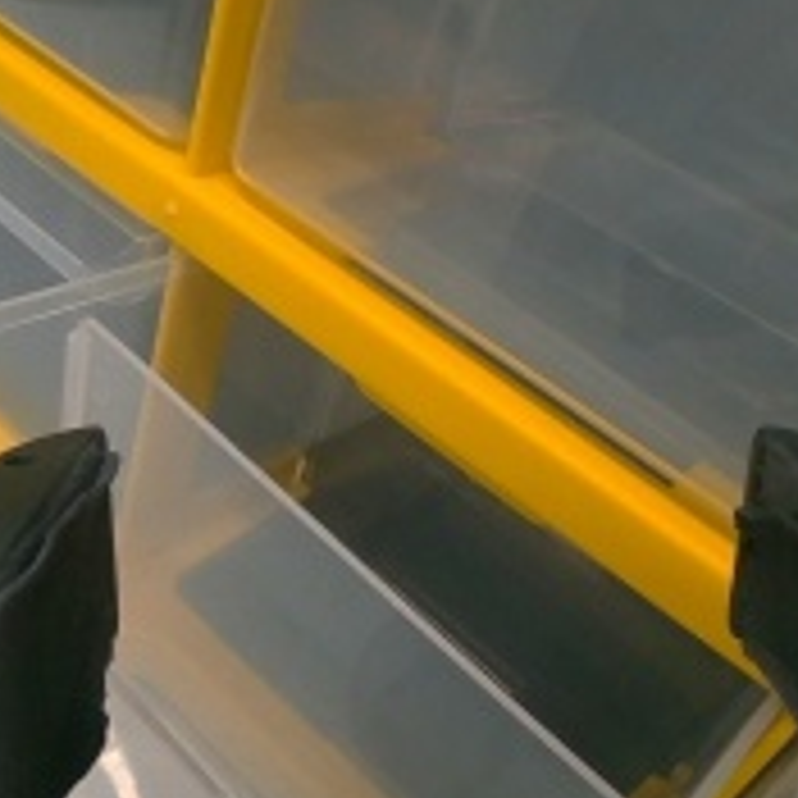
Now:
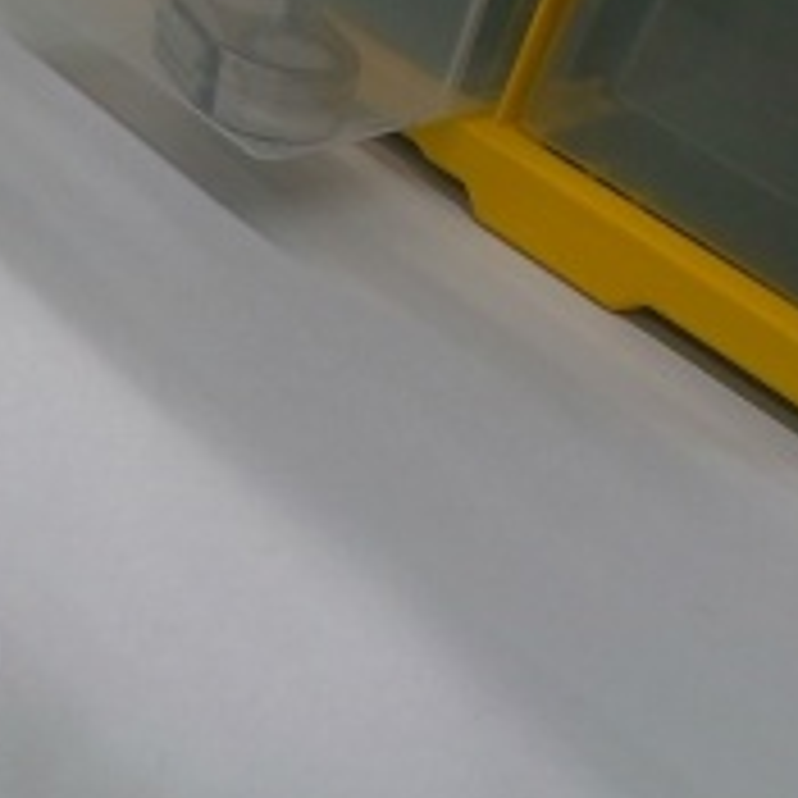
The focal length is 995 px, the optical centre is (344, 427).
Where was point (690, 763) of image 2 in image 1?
out of view
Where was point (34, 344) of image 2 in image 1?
out of view
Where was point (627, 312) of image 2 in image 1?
out of view
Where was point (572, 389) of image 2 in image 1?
out of view
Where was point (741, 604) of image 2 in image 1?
out of view
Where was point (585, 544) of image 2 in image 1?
out of view
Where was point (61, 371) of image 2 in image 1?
out of view
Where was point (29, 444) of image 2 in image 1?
out of view
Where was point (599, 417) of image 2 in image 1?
out of view
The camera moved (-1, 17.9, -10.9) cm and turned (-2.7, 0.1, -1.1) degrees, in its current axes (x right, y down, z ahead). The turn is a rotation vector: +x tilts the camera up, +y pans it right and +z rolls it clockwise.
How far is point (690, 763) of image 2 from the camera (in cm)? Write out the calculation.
Same point in image 1: out of view, so can't triangulate
Estimated depth ≈ 17.0 cm
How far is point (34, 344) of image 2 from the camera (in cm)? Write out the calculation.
Same point in image 1: out of view, so can't triangulate
Estimated depth ≈ 20.1 cm
